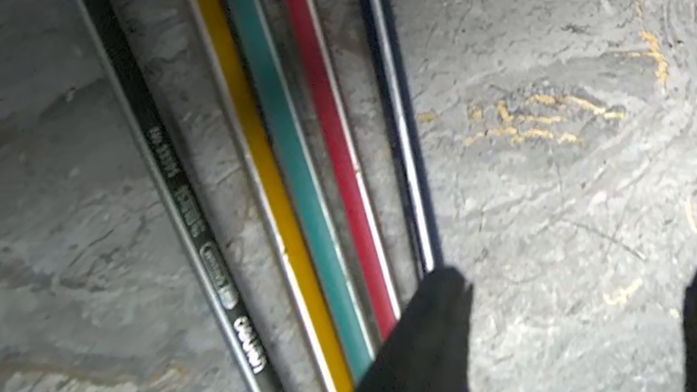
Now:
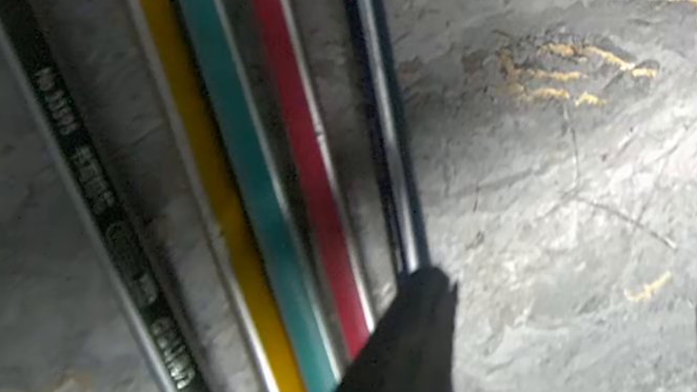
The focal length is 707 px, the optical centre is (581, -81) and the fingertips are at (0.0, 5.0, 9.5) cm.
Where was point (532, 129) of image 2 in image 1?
[524, 164]
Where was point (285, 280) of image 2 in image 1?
[334, 288]
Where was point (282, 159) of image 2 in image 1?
[329, 192]
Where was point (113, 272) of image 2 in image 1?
[205, 282]
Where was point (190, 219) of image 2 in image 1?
[260, 241]
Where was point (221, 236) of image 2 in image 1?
[285, 254]
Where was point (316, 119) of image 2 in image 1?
[354, 160]
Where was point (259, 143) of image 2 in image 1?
[311, 180]
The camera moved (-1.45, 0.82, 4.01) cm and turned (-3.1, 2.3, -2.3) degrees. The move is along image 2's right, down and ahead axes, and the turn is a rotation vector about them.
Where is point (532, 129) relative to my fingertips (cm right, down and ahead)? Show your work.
Match in image 1: (524, 164)
Lens distortion: small
Corrected for the turn = (524, 164) rotated by (3.1, -2.3, 2.3) degrees = (488, 120)
Shift in x = 488 − 532 = -44 px
Pixels from centre = 488 − 581 = -93 px
Depth = (focal length × move right − pixels from centre × move ahead) / shift = (707 × (-1.45) − (-93) × 4.01) / (-44) = (-1025.15 − (-372.93)) / (-44) = -652.22 / (-44) = 14.8 cm
Right of the camera ≈ -1.0 cm
Down from the camera ≈ 4.2 cm
From the fingertips = (right, down, depth) − fingertips = (-1.0, 4.2, 14.8) − (0.0, 5.0, 9.5) = (-1.0, -0.8, 5.3) cm
Between the fingers? no
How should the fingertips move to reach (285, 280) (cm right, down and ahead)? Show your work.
Match in image 1: (334, 288)
Lens distortion: small, but non-square pixels can throw off triangulation
Depth ≈ 13.0 cm
Right of the camera ≈ -5.4 cm
Down from the camera ≈ 6.2 cm
From the fingertips = (right, down, depth) − fingertips = (-5.4, 6.2, 13.0) − (0.0, 5.0, 9.5) = (-5.4, 1.2, 3.5) cm
Between the fingers? no
